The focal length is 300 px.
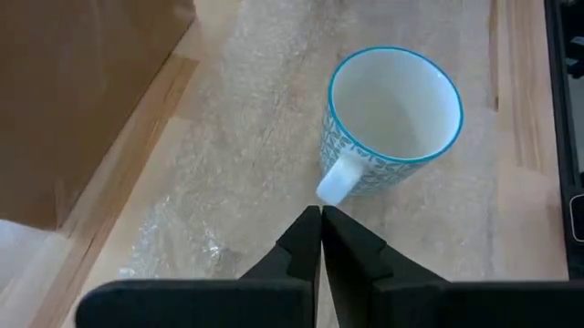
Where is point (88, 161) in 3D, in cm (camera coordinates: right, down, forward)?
(-18.3, -0.5, 25.9)

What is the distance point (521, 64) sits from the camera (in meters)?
0.36

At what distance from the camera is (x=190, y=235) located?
0.26 metres

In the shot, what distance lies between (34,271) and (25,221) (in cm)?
4.7

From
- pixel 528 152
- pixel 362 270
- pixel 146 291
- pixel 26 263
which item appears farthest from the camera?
pixel 528 152

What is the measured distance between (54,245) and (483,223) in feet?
1.26

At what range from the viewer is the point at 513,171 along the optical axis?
12.00 inches

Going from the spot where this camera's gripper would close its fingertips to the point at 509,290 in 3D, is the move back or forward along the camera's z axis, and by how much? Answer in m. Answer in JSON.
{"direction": "back", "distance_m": 0.075}

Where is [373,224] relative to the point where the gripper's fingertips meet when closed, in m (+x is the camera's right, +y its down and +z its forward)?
(0.063, 0.033, 0.163)

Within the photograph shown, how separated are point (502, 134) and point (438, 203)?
0.394 feet

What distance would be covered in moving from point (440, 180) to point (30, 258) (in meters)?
0.37

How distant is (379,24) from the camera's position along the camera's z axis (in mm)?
369

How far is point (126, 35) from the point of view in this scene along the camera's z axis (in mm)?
253

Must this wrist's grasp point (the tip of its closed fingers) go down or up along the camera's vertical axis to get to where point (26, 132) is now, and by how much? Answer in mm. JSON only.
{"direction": "up", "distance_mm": 43}

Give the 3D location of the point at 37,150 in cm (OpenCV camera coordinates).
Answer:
(-18.5, -1.2, 21.0)

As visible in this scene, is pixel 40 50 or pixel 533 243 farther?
pixel 533 243

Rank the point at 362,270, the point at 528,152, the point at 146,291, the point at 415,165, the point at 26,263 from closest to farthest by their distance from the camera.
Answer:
the point at 146,291, the point at 362,270, the point at 415,165, the point at 26,263, the point at 528,152

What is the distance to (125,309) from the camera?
3.5cm

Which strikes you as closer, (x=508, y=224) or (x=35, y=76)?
(x=35, y=76)

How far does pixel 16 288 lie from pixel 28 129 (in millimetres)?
132

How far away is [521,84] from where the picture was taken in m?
0.35

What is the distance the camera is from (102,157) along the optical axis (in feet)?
0.90

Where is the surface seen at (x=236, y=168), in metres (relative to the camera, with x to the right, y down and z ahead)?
(-0.055, 0.000, 0.283)

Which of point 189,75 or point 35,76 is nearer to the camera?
point 35,76

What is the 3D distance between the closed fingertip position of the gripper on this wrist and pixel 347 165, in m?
0.09

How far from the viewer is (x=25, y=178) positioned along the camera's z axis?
207 mm
